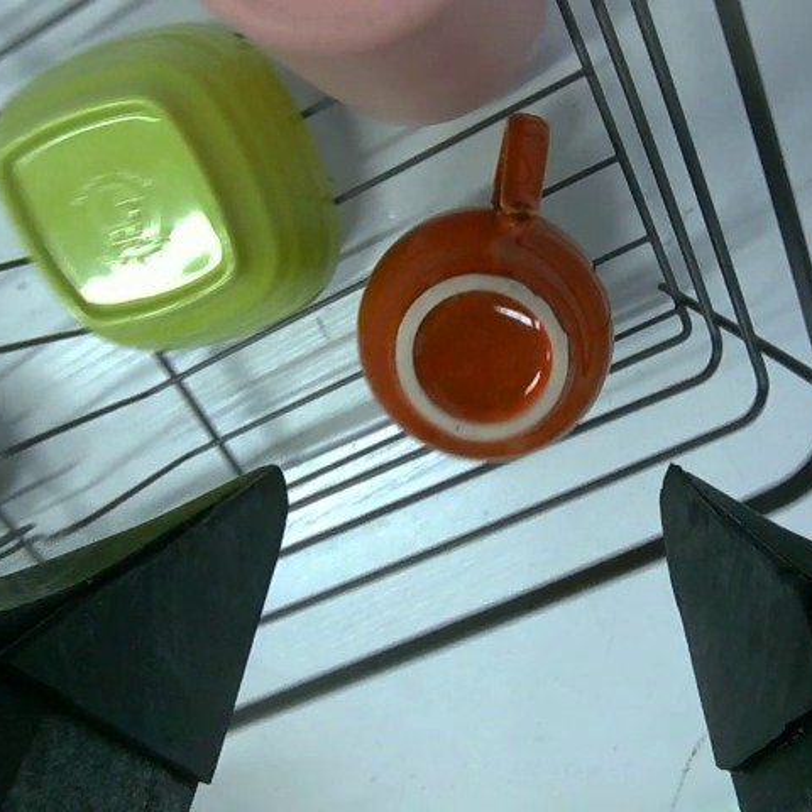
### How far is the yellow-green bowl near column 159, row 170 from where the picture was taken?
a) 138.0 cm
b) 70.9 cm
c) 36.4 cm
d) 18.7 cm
d

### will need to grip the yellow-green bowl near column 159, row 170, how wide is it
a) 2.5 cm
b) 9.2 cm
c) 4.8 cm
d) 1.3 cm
b

